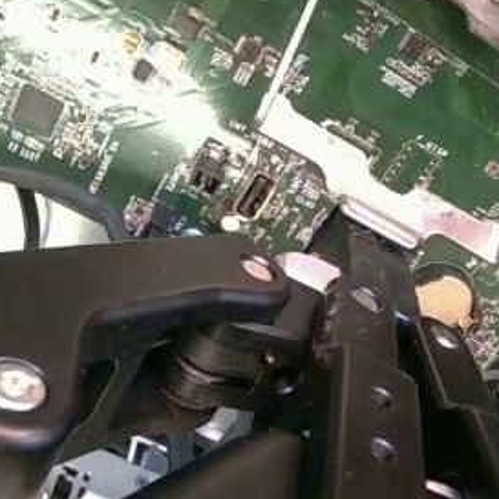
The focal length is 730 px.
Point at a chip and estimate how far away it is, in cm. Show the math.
Position in the image: (39, 112)
Edge pixels: (17, 101), (58, 122)
Span in the image = sqrt((58 - 17)**2 + (122 - 101)**2) = 46 px
Real span ~ 1.1 cm
Distance from the camera = focal length * real span / span in the image = 730 * 1.1 / 46 = 17.5 cm
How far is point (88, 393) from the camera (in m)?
0.094
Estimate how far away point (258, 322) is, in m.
0.113
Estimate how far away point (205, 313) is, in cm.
10.3
